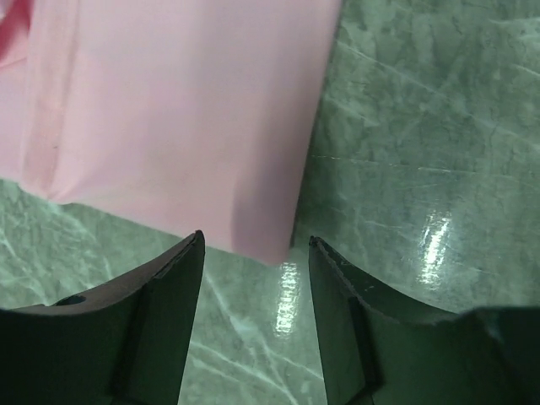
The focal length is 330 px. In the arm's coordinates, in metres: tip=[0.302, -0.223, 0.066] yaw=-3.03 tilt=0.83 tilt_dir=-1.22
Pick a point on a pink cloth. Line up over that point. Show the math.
Pink cloth: at (165, 111)
Going straight down, the gripper lands at: (282, 226)
Error right in the image ≈ -0.072 m
Error up in the image ≈ 0.069 m
Image right, in the arm's axes = (cos(yaw), sin(yaw)) = (cos(-3.03), sin(-3.03)) = (-0.994, -0.111)
Image up, in the arm's axes = (-sin(yaw), cos(yaw)) = (0.111, -0.994)
Move = error right · image right + error up · image up = -0.072 · (-0.994, -0.111) + 0.069 · (0.111, -0.994) = (0.079, -0.061) m
New position = tip + move = (0.302, -0.223) + (0.079, -0.061) = (0.381, -0.284) m
Distance to move = √(0.079² + (-0.061)²) = 0.100 m
Lined up before moving (within 0.02 m)? 0.100 ≥ 0.02, so no
